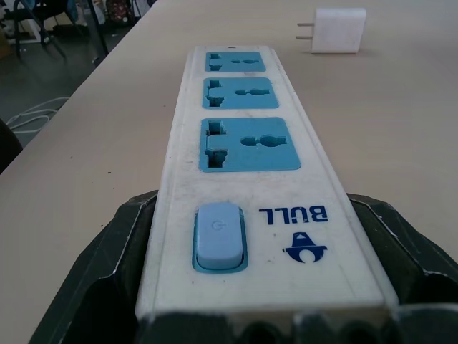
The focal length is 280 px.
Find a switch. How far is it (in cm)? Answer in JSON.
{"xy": [218, 241], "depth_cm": 6.4}
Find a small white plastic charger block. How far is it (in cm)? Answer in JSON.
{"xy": [339, 26], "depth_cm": 25.4}
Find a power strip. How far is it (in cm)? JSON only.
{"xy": [258, 238], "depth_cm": 6.8}
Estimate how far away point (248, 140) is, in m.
0.102
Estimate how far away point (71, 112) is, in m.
0.229
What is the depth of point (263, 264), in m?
0.064
